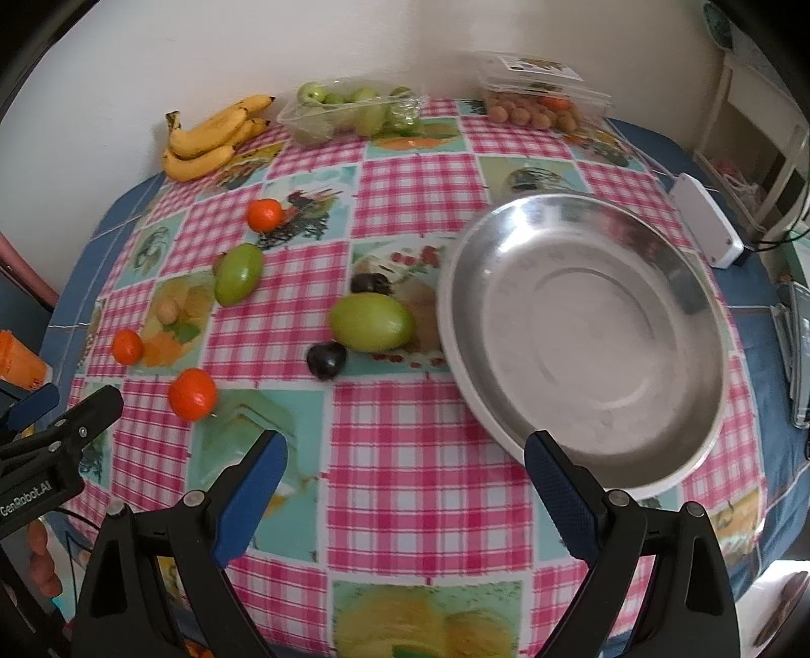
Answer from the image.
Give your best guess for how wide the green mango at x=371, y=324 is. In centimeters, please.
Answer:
That'd be about 3.7 centimeters.
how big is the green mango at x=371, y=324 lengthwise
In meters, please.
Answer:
0.054 meters or so.
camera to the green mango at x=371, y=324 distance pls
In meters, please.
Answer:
0.180 meters from the camera.
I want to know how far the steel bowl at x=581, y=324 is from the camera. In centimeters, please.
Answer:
Approximately 19.8 centimeters.
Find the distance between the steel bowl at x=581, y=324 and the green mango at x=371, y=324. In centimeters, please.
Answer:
Approximately 14.9 centimeters.
